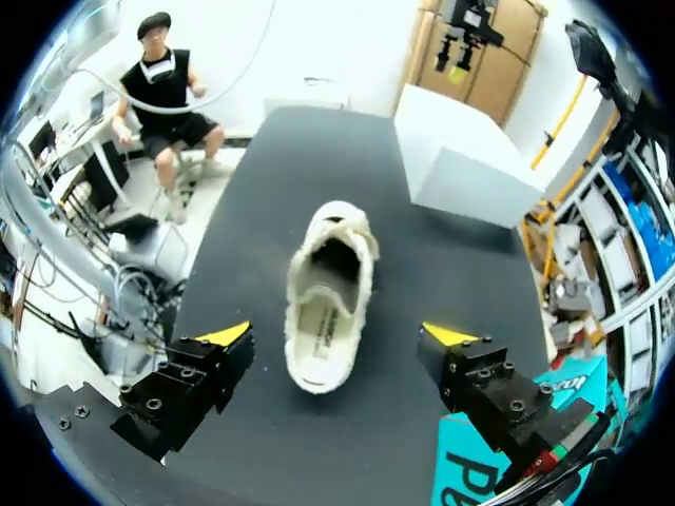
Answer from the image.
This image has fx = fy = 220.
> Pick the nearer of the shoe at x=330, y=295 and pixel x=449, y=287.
the shoe at x=330, y=295
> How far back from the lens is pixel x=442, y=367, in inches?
2.9 in
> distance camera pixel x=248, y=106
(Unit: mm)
1296 mm
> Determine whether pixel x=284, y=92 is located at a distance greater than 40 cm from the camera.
yes
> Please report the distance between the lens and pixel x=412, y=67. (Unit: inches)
35.6 in
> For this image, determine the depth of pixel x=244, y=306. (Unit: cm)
27.8 cm
